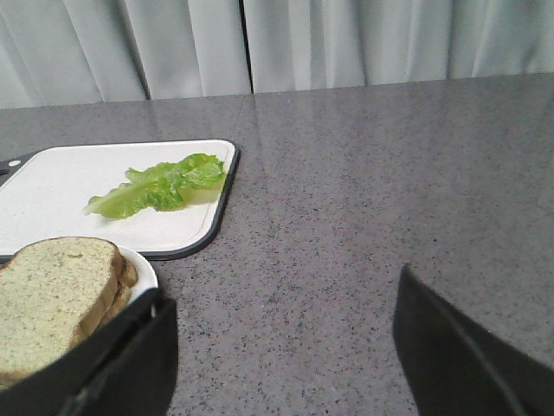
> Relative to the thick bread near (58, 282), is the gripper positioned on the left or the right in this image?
right
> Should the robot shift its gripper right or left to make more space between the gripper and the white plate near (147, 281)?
right
